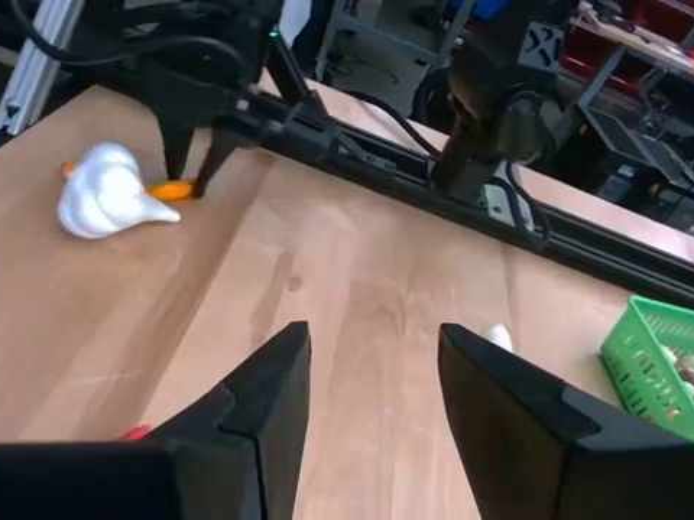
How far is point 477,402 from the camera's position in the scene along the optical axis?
0.085m

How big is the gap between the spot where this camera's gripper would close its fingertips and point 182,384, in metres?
0.185

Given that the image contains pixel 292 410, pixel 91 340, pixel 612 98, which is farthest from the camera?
pixel 612 98

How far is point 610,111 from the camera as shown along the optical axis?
9.807 feet

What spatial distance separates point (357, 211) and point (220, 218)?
0.128 metres

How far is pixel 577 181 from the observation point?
1973mm

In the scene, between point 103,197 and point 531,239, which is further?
point 531,239

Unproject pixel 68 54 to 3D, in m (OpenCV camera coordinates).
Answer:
(-0.196, -0.145, 0.323)

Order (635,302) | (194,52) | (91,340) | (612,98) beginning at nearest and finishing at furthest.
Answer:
(91,340)
(194,52)
(635,302)
(612,98)

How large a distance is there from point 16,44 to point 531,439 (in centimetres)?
52.3

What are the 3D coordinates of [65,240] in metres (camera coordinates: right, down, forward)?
(-0.182, -0.013, 0.296)

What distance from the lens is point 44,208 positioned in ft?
1.009

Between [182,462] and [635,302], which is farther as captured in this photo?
[635,302]

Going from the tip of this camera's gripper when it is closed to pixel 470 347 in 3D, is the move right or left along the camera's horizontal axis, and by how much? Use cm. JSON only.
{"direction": "right", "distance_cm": 1.8}

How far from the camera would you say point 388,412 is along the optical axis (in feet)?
0.961

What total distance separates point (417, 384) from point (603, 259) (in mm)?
291

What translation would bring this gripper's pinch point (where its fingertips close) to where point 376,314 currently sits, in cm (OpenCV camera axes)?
(1.5, 2.1, 23.8)

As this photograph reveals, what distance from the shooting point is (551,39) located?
1.214 feet

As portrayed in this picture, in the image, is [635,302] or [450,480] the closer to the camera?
[450,480]

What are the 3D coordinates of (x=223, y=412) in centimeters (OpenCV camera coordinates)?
(-1.7, 2.1, 6.4)

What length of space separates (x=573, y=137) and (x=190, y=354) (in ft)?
7.215

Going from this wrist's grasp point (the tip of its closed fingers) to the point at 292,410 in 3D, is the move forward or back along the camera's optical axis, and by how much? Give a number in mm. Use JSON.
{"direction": "back", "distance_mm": 25}

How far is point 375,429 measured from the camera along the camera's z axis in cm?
28.1

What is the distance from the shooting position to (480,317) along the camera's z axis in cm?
38.7

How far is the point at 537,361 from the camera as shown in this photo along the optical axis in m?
0.373

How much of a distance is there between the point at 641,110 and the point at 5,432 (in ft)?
12.129

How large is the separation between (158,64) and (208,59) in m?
0.033
